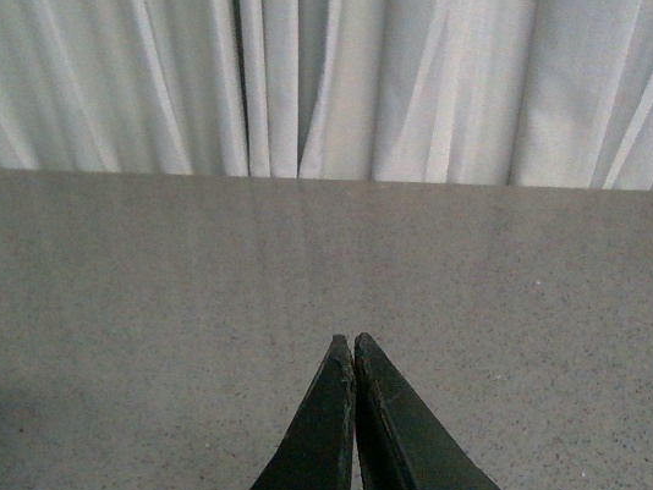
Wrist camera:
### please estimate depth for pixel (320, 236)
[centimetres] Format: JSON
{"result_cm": 57.3}

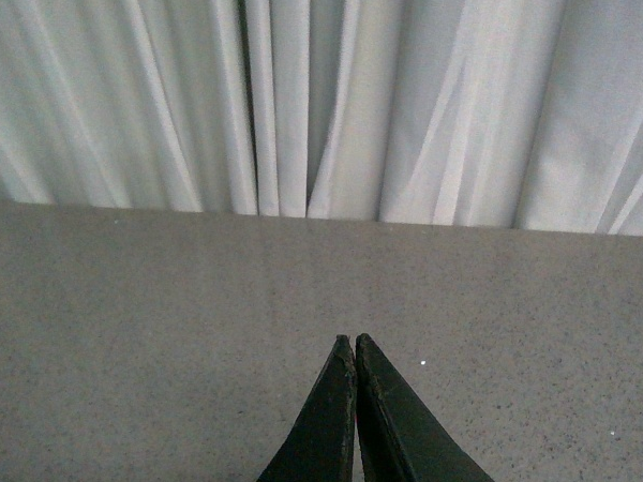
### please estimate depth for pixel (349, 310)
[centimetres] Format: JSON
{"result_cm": 46.1}

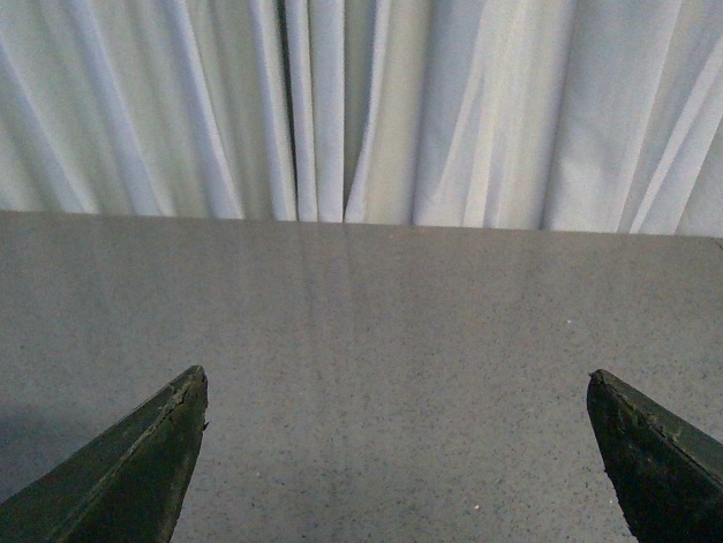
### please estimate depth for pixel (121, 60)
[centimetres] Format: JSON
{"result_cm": 63.1}

